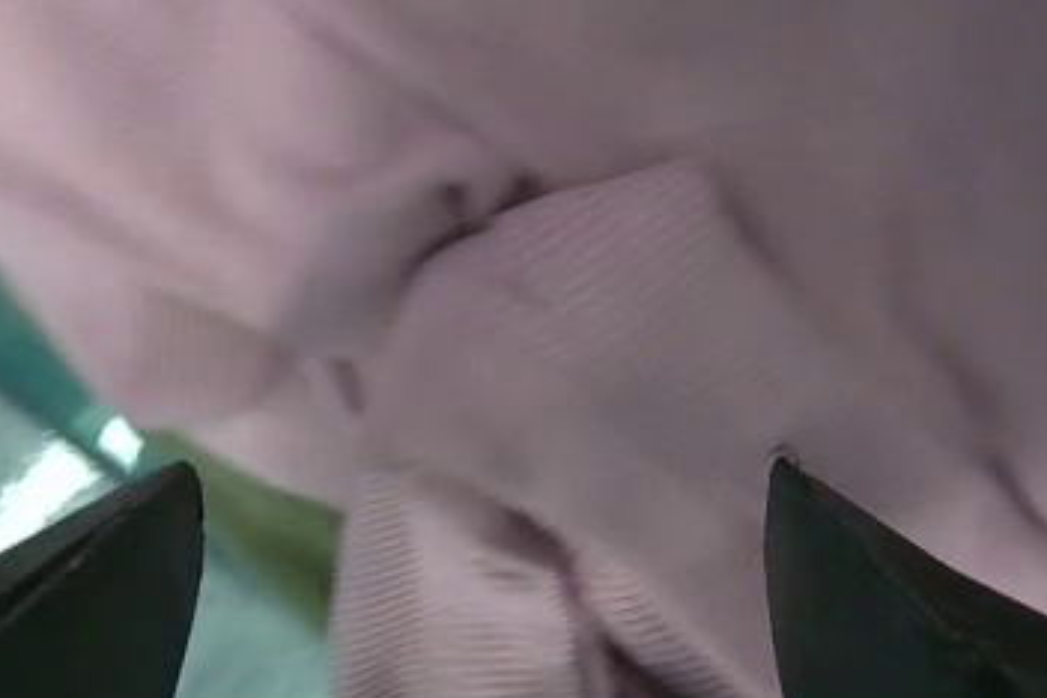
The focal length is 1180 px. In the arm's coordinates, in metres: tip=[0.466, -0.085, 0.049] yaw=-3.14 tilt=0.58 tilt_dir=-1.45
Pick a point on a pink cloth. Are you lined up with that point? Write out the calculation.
Pink cloth: at (526, 87)
Where the gripper would land: (494, 440)
Error right in the picture ~ 0.004 m
Error up in the picture ~ 0.049 m
Picture right, in the arm's axes = (cos(yaw), sin(yaw)) = (cos(-3.14), sin(-3.14)) = (-1.000, -0.002)
Picture up, in the arm's axes = (-sin(yaw), cos(yaw)) = (0.002, -1.000)
Move = error right * picture right + error up * picture up = 0.004 * (-1.000, -0.002) + 0.049 * (0.002, -1.000) = (-0.004, -0.049) m
Goal = tip + move = (0.466, -0.085) + (-0.004, -0.049) = (0.462, -0.134) m
Length of the move = sqrt((-0.004)**2 + (-0.049)**2) = 0.049 m
Lined up (within 0.02 m)? 0.049 >= 0.02, so no
